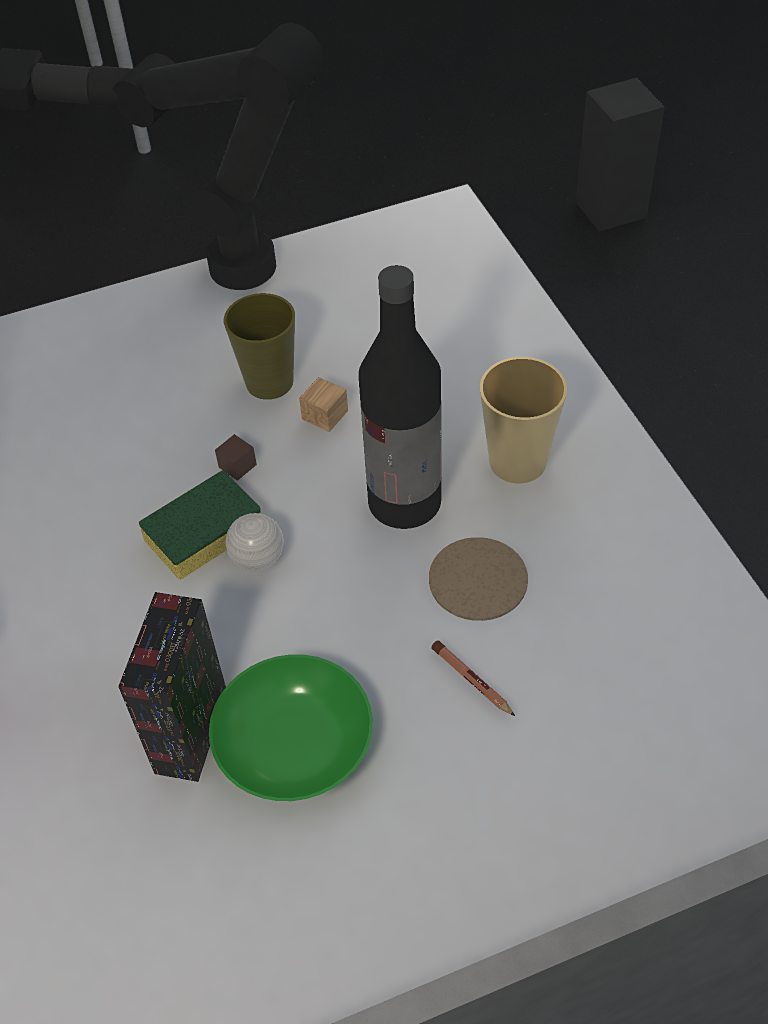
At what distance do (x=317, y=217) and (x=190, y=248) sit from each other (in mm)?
270

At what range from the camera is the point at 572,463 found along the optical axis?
4.235 ft

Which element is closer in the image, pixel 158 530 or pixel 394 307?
pixel 394 307

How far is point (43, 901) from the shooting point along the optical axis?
1.020 meters

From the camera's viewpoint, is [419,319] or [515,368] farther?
[419,319]

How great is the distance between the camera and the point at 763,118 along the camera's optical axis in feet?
8.801

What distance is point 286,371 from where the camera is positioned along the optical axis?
1.339m

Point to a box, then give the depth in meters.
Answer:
[173, 685], 0.971 meters

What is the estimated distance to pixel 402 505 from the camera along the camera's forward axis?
1.216m

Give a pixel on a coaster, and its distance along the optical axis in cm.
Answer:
(478, 579), 119.9 cm

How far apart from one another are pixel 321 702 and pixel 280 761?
0.067m

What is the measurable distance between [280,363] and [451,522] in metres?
0.258

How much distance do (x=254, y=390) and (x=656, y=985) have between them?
74.9cm

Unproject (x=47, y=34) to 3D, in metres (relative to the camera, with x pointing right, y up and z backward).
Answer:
(-0.826, 1.171, -3.005)

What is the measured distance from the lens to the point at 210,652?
1.061m

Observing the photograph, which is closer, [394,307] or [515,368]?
[394,307]

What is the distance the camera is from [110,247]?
2497 mm

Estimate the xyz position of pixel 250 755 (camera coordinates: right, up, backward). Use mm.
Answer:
(-119, -217, -1090)

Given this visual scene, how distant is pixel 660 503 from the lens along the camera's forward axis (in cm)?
125.4
